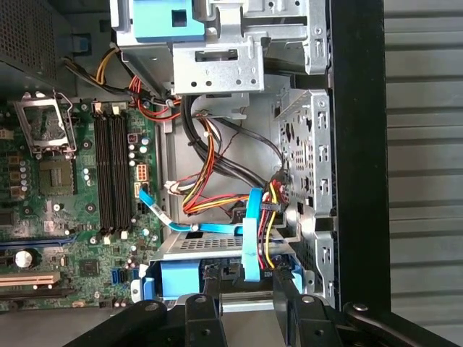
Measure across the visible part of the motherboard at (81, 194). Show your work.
Real size: about 24.3 cm
Edge pixels: (81, 103), (81, 306)
Apparent size = 306 - 103 = 203 px
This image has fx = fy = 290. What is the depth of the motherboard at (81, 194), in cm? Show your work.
Distance = focal length * real size / apparent size = 290 * 24.3 / 203 = 34.7 cm
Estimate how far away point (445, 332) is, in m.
0.378
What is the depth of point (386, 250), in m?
0.189
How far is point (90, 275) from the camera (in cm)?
34.2
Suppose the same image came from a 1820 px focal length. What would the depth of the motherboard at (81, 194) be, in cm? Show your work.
Distance = focal length * real size / apparent size = 1820 * 24.3 / 203 = 217.9 cm
